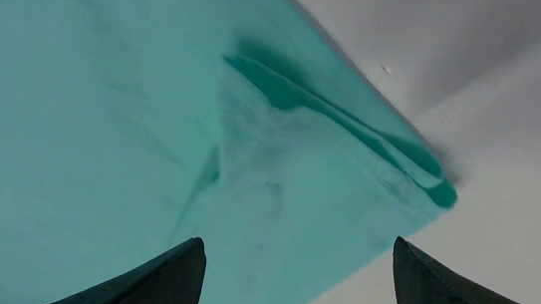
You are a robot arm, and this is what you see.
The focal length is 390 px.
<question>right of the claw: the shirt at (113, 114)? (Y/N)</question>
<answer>N</answer>
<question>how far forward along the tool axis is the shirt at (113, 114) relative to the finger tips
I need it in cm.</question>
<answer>8</answer>
